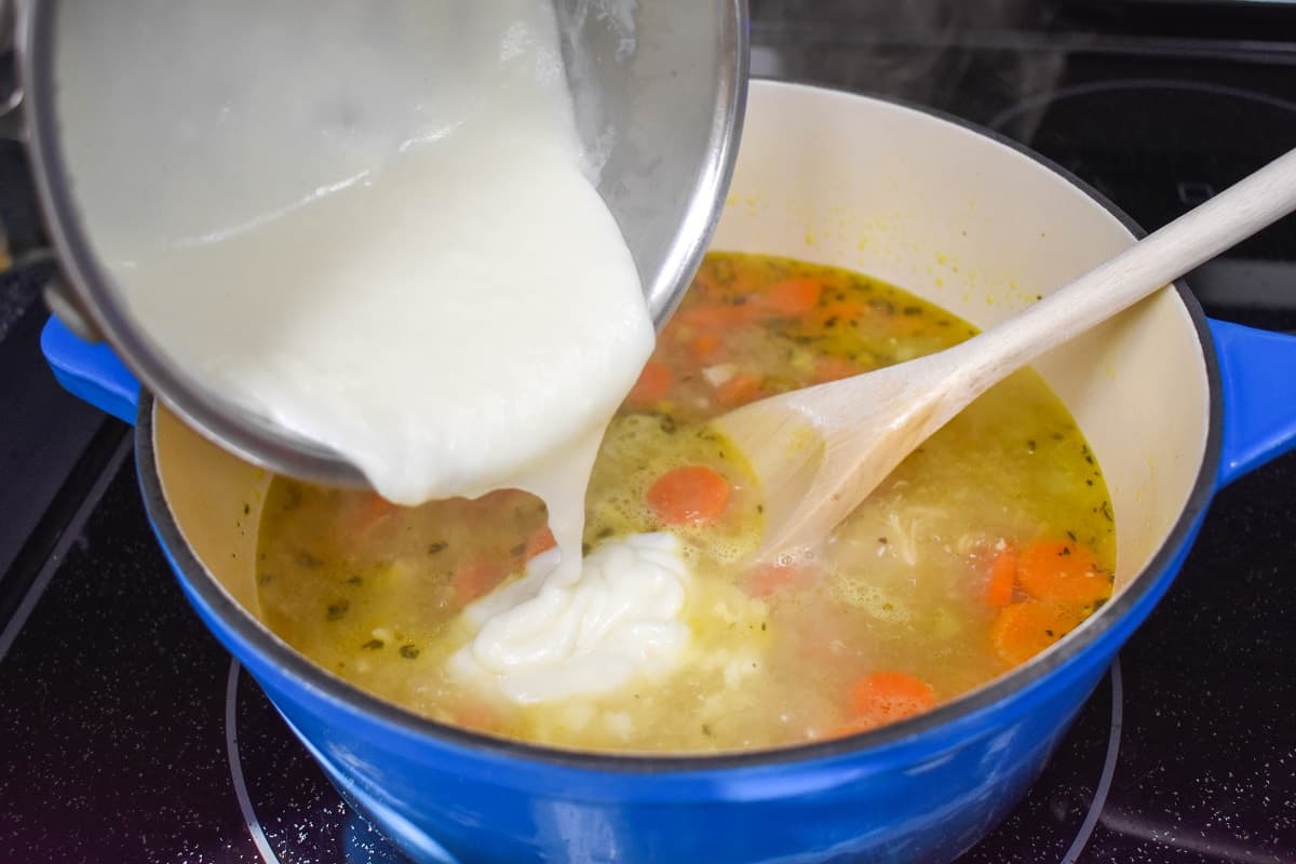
Given 22 cm, is the sliced carrot located at column 1063, row 572 nearer the camera than that?
no
Which is closer to the camera if you compare the pot's blue handle located at column 90, row 370 and the cream-colored pot interior?
The pot's blue handle is in front.
Is the point at column 1255, row 436 more in the foreground than the point at column 993, row 527?
yes
Give me the depth of the orange carrot round located at column 1030, row 629. No need to be exact.
It's 43 cm away.
closest to cam between the point at column 1056, row 73 and the point at column 730, row 56?
The point at column 730, row 56 is nearer.
Give me the depth of the soup in pot. No need to be exact.
It's roughly 46 cm from the lens.
